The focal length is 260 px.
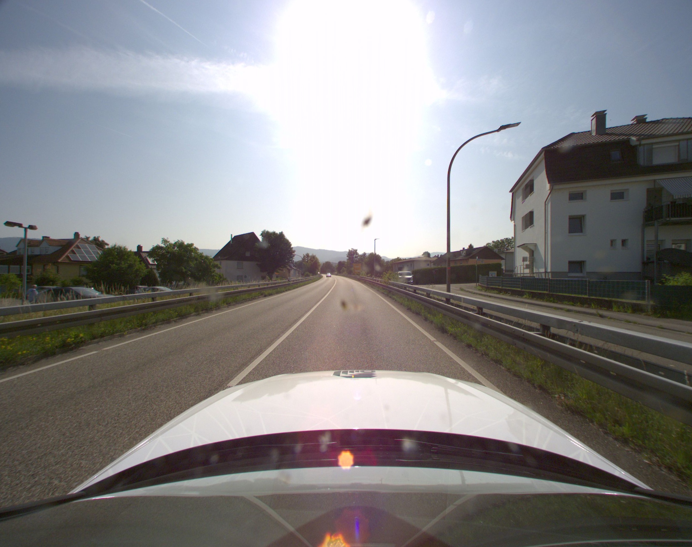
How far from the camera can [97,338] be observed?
6.18m

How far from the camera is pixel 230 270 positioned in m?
55.7

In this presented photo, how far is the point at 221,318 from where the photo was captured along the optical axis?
30.7 feet

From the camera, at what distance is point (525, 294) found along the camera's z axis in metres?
17.5

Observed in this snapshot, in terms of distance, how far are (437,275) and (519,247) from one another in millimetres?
20312

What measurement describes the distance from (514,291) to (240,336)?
18936 millimetres

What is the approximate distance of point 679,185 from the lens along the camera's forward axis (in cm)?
1537

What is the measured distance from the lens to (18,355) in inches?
184

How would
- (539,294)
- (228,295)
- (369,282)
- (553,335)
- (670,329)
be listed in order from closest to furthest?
(553,335), (670,329), (228,295), (539,294), (369,282)

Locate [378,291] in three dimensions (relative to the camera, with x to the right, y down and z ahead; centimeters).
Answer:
(214, 149, 1968)

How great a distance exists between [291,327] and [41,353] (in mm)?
4882

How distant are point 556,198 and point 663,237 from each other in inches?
246

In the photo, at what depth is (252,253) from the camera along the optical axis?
5935 cm

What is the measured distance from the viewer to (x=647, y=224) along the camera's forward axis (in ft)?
53.6

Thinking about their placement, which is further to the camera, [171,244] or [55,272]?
[55,272]

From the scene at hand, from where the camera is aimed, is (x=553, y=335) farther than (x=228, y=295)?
No

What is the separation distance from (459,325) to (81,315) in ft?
29.0

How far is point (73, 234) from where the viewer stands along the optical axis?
1620 inches

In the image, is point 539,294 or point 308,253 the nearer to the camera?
point 539,294

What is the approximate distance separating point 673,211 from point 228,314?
2419 cm

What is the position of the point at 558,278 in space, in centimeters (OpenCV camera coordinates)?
(1193, 37, 1488)

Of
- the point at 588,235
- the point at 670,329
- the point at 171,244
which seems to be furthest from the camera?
the point at 171,244

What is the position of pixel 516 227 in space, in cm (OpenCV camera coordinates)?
(1749, -465, 2739)
